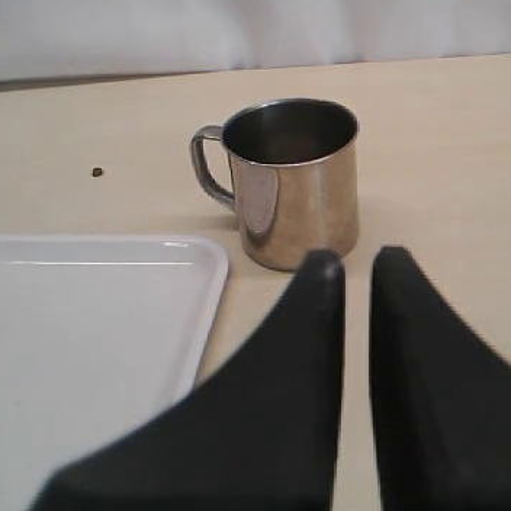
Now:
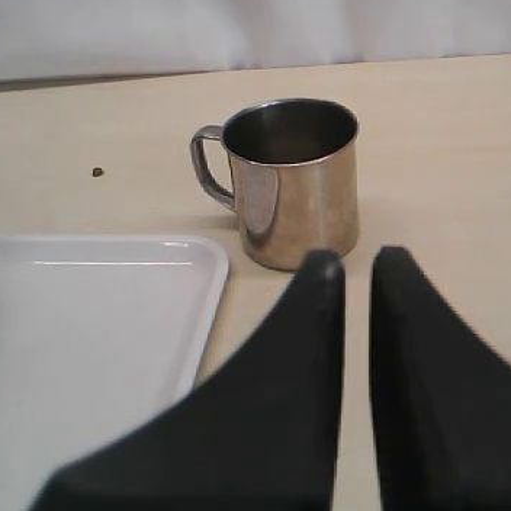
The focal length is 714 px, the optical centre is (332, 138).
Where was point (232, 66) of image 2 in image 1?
[233, 65]
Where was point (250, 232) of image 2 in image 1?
[250, 232]
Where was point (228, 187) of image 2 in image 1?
[228, 188]
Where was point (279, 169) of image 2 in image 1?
[279, 169]
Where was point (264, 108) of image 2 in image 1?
[264, 108]
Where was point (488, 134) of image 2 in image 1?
[488, 134]
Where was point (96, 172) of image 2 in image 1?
[96, 172]
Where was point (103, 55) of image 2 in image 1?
[103, 55]
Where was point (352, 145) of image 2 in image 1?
[352, 145]
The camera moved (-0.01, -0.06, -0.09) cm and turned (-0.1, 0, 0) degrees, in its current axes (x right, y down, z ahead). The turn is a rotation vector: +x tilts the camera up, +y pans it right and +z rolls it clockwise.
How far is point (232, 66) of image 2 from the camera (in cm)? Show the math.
Same point in image 1: (233, 65)
Lens distortion: small
Without the rotation = (233, 65) rotated by (0.1, 0, 0) degrees = (233, 64)
Disparity in y = 64 - 66 = -2 px, too small to triangulate
Depth ~ 70.5 cm
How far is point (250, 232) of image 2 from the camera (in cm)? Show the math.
Same point in image 1: (250, 232)
Lens distortion: small
Without the rotation = (250, 232) rotated by (0.1, 0, 0) degrees = (250, 231)
Disparity in y = 231 - 232 = -1 px, too small to triangulate
Depth ~ 43.3 cm
